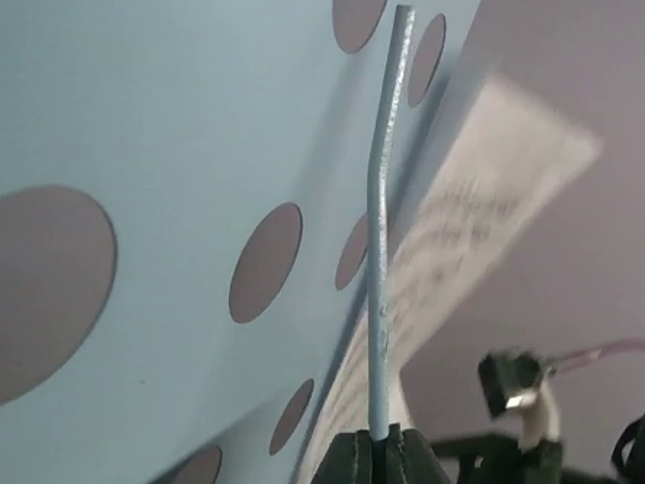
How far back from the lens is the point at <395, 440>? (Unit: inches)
Approximately 3.3 in.
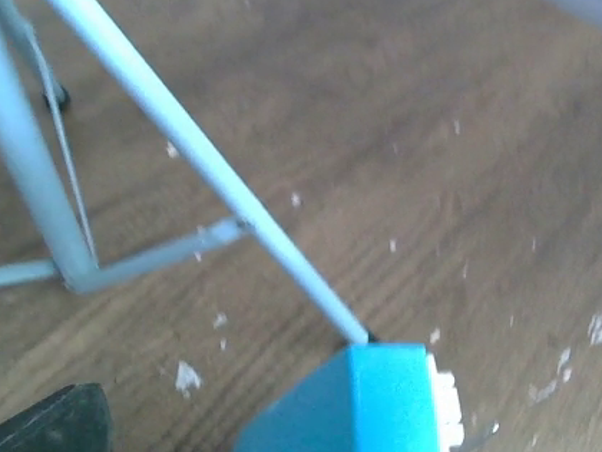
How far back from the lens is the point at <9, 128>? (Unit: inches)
Approximately 9.9 in.
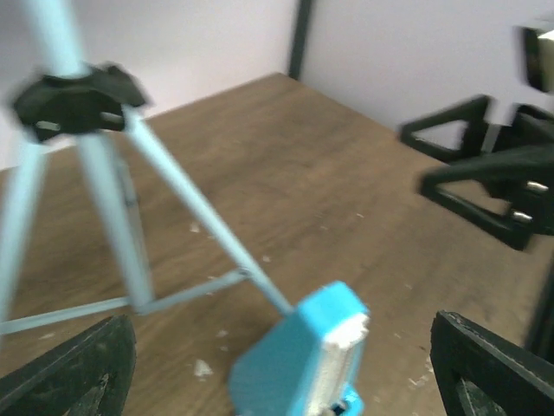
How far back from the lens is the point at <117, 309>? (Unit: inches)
Approximately 15.1 in.
